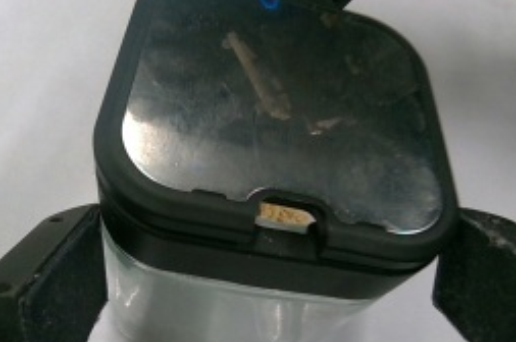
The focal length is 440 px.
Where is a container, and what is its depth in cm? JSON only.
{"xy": [278, 202], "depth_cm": 7.6}
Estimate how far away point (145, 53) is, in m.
0.09
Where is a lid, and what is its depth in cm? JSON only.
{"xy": [270, 102], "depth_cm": 8.5}
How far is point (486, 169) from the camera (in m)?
0.23
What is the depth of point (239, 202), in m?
0.07
